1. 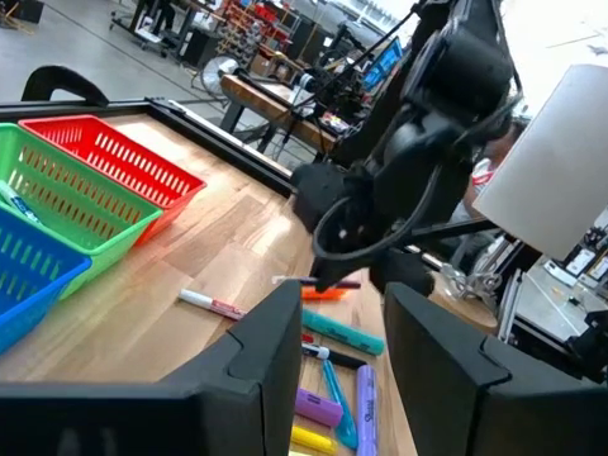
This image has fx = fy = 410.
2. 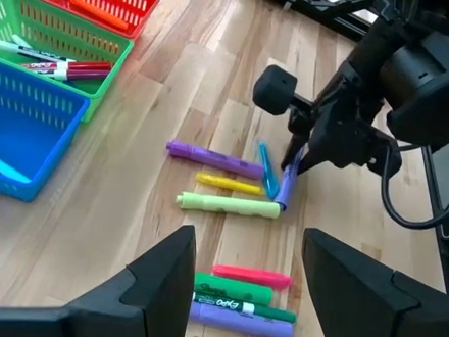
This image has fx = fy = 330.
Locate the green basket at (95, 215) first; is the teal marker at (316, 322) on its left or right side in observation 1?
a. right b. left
a. right
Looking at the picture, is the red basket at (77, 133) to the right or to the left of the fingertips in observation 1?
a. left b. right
a. left
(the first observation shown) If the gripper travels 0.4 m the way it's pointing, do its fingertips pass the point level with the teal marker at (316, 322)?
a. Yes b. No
a. Yes
